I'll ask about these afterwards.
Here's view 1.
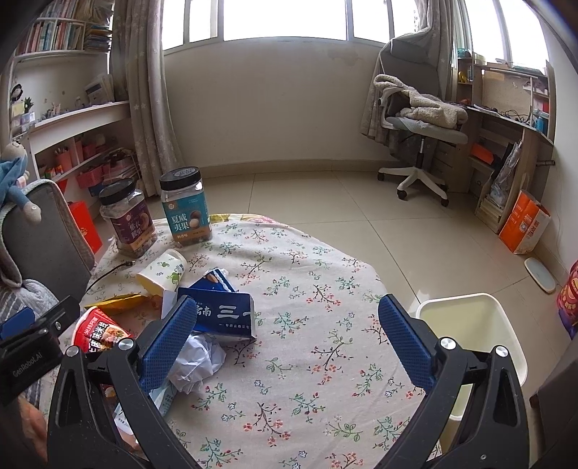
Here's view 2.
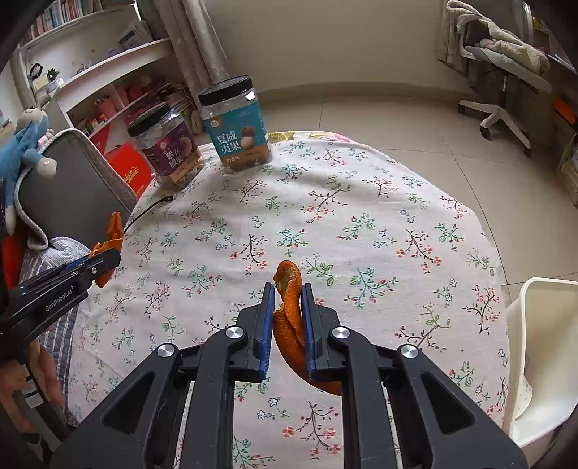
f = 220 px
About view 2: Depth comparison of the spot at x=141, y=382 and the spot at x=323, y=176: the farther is the spot at x=323, y=176.
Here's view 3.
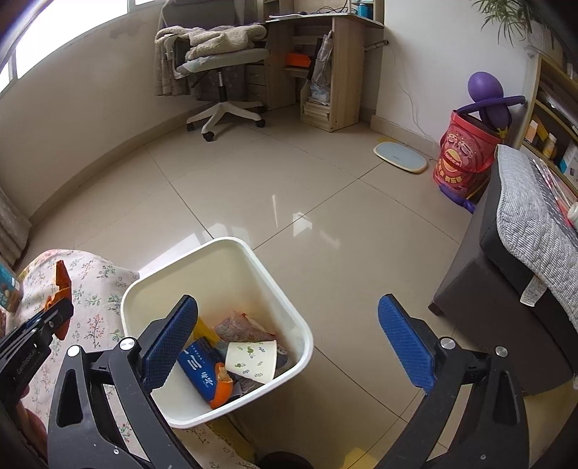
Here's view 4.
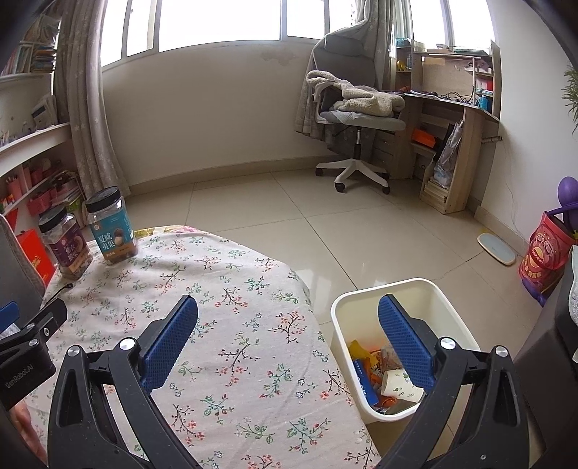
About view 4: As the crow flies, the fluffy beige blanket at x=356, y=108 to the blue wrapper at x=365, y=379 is 124.6 centimeters.
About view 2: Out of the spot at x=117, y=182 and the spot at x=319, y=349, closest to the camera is the spot at x=319, y=349.
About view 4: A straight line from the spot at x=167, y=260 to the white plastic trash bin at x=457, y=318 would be 57.2 centimeters long.
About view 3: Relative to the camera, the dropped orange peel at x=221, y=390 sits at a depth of 28.7 centimeters.
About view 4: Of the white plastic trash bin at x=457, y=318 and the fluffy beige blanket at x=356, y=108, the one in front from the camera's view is the white plastic trash bin.
